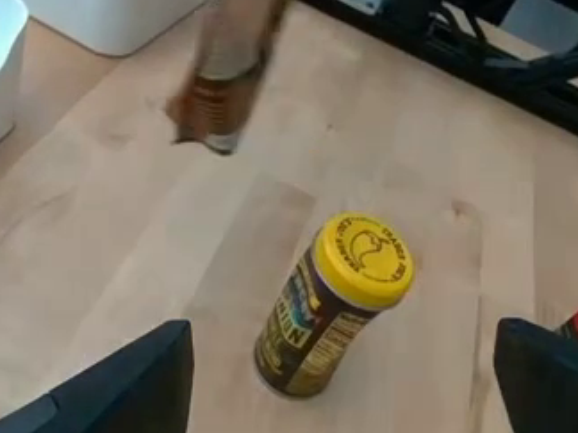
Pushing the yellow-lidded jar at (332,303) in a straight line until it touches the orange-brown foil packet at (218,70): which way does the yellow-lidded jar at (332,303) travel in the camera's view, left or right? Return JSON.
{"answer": "left"}
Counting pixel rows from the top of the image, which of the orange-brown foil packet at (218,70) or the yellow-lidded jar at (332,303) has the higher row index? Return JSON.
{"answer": "the yellow-lidded jar"}
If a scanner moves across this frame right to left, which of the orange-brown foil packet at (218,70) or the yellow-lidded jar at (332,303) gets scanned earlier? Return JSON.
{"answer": "the yellow-lidded jar"}
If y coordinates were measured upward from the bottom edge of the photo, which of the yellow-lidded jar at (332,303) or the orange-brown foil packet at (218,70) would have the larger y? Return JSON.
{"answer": "the orange-brown foil packet"}
